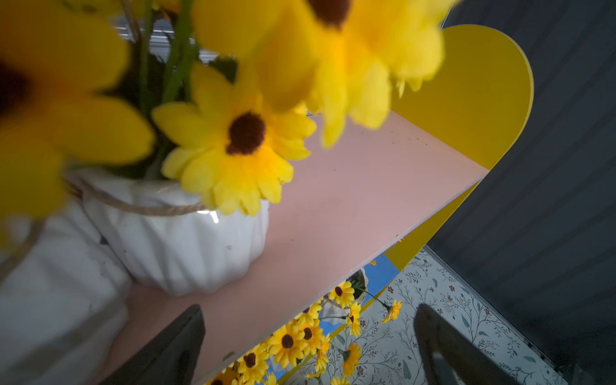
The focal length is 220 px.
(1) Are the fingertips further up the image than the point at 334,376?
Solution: yes
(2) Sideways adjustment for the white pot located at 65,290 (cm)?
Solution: left 9.6
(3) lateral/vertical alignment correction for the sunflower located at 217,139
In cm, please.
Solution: left 3.7 / up 6.6
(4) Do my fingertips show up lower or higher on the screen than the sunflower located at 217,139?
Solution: lower
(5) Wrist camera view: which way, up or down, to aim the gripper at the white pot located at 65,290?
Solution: up
